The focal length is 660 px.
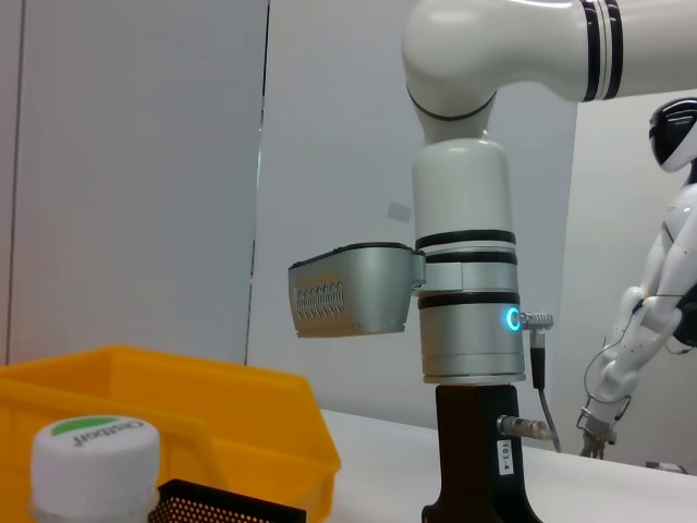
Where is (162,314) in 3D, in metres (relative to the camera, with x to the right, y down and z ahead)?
(-0.192, 0.054, 0.718)

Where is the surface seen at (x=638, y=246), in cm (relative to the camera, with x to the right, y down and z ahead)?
(106.7, -6.5, 240.1)

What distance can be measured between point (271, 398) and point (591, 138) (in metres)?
2.20

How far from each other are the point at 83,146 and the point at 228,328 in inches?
13.35

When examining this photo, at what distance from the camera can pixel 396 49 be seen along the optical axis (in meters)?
0.84

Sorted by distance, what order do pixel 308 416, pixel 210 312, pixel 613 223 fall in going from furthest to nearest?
1. pixel 613 223
2. pixel 210 312
3. pixel 308 416

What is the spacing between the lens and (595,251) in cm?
243.5

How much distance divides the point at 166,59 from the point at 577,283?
81.71 inches

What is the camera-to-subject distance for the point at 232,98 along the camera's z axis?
0.82m

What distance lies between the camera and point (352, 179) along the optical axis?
861mm

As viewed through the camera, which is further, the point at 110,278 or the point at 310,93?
the point at 310,93

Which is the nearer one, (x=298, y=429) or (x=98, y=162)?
(x=298, y=429)

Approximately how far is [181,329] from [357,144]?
0.32 m

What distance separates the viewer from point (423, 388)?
83.8cm

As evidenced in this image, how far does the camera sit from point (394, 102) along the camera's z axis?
0.84 m

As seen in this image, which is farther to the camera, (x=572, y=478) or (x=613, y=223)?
(x=613, y=223)

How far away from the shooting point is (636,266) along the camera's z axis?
2409 millimetres

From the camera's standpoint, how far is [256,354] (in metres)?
0.90

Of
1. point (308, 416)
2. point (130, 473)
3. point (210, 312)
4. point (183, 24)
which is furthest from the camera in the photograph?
point (210, 312)

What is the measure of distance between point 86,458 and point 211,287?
2.098 feet

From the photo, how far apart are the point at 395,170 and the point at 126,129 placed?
0.34m

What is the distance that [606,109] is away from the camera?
94.10 inches

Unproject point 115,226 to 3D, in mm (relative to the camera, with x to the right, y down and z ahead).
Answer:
(-214, -37, 634)
